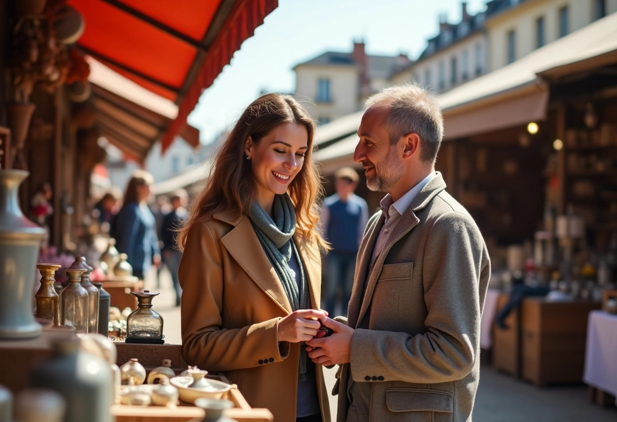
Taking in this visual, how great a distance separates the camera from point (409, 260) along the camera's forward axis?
2.45 meters

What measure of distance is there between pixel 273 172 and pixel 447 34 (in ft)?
142

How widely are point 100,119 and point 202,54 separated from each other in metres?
8.43

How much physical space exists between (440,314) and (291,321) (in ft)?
1.58

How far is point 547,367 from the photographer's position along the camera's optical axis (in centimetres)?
723

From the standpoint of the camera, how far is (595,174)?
9.78 m

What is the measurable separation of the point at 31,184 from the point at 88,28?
1.86m

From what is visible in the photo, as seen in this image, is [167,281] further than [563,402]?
Yes

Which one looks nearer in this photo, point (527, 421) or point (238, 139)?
point (238, 139)

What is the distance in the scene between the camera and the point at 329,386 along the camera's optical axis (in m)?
6.51

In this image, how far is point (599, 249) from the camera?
924cm

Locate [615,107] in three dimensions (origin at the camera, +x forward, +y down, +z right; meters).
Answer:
(9.94, -1.41, 4.17)

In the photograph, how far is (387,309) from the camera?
2468 mm

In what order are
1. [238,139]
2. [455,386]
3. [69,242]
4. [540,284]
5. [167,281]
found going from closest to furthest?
[455,386] → [238,139] → [540,284] → [69,242] → [167,281]

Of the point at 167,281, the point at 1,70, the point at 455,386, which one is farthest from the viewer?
the point at 167,281

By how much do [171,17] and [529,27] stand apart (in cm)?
2978

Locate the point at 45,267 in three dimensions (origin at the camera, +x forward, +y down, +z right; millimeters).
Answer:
(2455, 190, -892)

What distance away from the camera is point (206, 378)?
225cm

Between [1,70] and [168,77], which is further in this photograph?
[168,77]

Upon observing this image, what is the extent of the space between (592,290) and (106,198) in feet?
29.6

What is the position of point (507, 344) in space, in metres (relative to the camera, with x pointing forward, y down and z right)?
(7.81, 1.44, 2.13)

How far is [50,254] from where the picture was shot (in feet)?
18.2

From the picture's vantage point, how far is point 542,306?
7.18 m
